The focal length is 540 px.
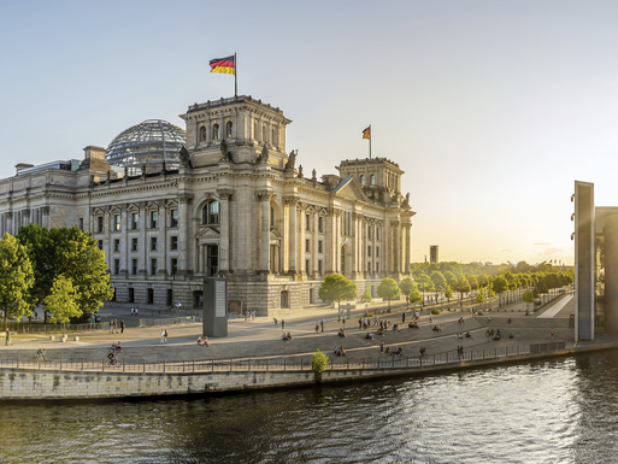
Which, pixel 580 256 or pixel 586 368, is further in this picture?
pixel 580 256

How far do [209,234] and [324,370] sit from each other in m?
40.0

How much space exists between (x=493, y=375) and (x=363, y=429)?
19.9 metres

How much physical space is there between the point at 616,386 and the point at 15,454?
43085mm

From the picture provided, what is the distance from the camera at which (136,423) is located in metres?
32.4

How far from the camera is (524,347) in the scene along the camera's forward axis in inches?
2228

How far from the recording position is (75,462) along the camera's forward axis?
26491 millimetres

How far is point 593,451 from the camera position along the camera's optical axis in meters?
30.1

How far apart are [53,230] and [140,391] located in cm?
2852

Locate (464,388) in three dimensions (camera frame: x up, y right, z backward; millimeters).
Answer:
(-12201, 12080, -42574)

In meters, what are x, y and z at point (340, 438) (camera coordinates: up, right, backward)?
(-11.70, 1.76, -30.78)

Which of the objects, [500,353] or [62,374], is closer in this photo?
[62,374]

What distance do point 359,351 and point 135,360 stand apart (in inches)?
823

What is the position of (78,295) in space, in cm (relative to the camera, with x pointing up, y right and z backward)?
(-633, -2282, -5275)

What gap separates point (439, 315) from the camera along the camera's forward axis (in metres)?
80.7

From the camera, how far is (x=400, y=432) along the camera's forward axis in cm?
3222

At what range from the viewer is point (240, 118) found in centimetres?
7774

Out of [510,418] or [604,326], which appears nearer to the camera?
[510,418]

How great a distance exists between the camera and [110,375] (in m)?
37.0

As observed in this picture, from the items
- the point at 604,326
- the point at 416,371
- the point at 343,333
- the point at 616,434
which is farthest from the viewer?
the point at 604,326

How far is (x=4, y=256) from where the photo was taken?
163 ft

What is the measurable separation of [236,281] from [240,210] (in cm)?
999

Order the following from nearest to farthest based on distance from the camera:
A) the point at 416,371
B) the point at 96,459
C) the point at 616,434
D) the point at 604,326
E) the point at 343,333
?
1. the point at 96,459
2. the point at 616,434
3. the point at 416,371
4. the point at 343,333
5. the point at 604,326
